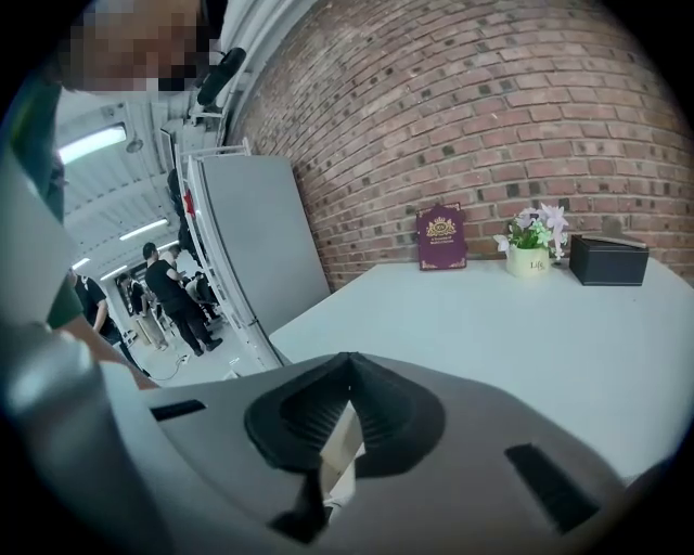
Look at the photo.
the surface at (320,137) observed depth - 72.1cm.
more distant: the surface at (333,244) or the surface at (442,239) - The surface at (333,244).
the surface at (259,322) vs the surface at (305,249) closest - The surface at (259,322).
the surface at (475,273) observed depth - 43.3cm.
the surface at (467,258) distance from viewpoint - 53.6cm.
